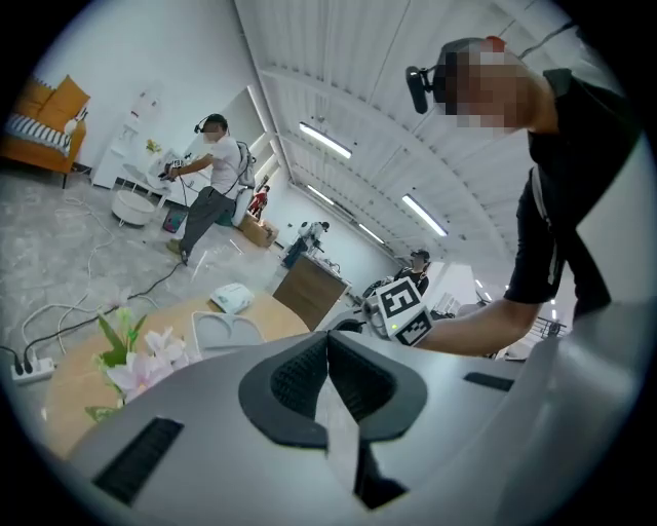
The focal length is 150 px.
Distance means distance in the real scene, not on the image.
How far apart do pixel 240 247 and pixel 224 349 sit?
3.136 m

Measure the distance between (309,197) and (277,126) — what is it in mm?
2476

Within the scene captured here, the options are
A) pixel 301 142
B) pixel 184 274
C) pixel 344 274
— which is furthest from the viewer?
pixel 344 274

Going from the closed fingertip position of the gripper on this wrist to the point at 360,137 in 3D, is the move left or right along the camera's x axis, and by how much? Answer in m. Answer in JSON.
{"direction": "right", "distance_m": 0.609}

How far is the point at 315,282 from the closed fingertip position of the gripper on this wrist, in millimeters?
1150

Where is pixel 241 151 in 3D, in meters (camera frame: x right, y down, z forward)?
(-0.778, -0.971, 1.143)

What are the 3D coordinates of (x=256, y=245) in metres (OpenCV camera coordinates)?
(-1.917, -0.335, 3.961)

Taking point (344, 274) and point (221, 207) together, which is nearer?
point (221, 207)

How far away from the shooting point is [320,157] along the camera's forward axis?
3.519m

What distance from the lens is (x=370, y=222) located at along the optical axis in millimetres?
5212

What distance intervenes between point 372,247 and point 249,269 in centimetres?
419.6

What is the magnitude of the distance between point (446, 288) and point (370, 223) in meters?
3.147

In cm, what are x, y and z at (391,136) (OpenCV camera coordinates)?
(90.6, -169.6, 173.0)

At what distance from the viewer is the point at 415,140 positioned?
5.505ft

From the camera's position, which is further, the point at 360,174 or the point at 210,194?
the point at 360,174

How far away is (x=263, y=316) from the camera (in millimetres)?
661

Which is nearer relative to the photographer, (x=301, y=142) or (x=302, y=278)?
(x=302, y=278)

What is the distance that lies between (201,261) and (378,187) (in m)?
3.802

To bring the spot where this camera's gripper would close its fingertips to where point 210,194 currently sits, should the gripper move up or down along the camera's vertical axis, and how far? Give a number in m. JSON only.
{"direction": "up", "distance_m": 0.600}

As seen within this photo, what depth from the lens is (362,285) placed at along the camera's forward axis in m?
5.372

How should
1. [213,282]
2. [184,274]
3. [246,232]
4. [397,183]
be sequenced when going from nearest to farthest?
[184,274] < [213,282] < [397,183] < [246,232]

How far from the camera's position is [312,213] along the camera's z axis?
5.163 meters

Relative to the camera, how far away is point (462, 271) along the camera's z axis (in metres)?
3.536

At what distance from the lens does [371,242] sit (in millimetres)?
5367

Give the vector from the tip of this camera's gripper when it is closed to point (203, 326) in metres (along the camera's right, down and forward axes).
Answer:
(-0.305, 0.114, 0.186)

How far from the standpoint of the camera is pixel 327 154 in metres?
3.492

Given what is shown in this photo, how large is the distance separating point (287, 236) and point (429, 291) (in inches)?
181.99
